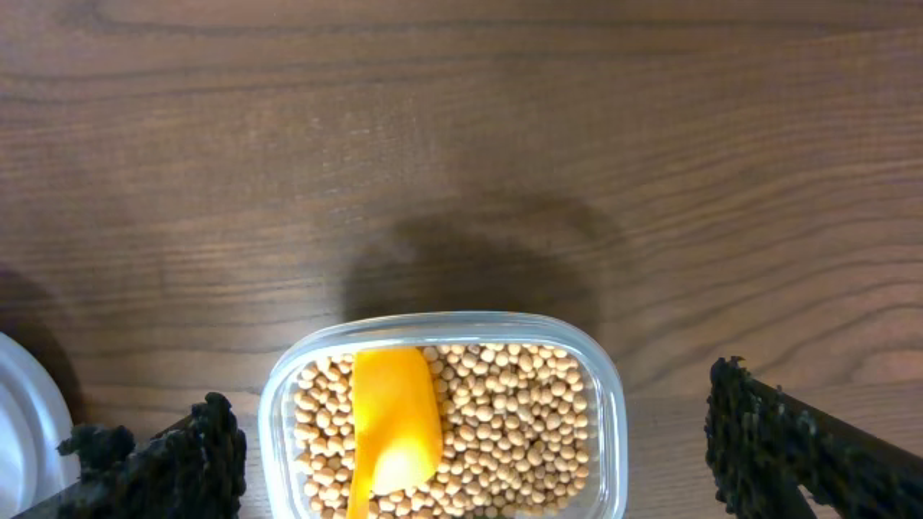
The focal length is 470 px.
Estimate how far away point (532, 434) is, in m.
0.229
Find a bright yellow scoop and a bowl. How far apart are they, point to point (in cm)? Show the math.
Bright yellow scoop: at (395, 413), depth ≈ 19.5 cm
Bowl: at (421, 330), depth ≈ 20.0 cm
Gap in the image plane ≈ 3.5 cm
Depth gap = 20.0 − 19.5 = 0.5 cm
Total distance = √(gap in the image plane² + depth gap²) = √(3.5² + 0.5²) = 3.5 cm
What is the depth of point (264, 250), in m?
0.269
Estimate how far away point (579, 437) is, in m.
0.225
